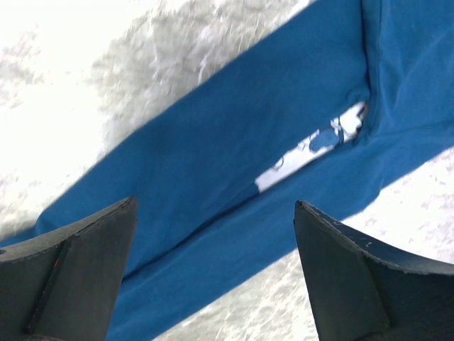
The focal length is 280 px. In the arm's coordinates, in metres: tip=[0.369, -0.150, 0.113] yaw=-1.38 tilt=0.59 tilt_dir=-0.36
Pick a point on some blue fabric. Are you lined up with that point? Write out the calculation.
Blue fabric: pixel (208, 232)
Going straight down, the gripper lands at: (181, 151)
Offset right in the image ~ 0.021 m
Offset up in the image ~ -0.083 m
Image right, in the arm's axes = (cos(yaw), sin(yaw)) = (cos(-1.38), sin(-1.38)) = (0.190, -0.982)
Image up, in the arm's axes = (-sin(yaw), cos(yaw)) = (0.982, 0.190)
Move = offset right * image right + offset up * image up = 0.021 * (0.190, -0.982) + (-0.083) * (0.982, 0.190) = (-0.078, -0.036) m
Target = tip + move = (0.369, -0.150) + (-0.078, -0.036) = (0.291, -0.186) m
Distance to move = sqrt((-0.078)**2 + (-0.036)**2) = 0.086 m
Lined up (within 0.02 m)? 0.086 >= 0.02, so no
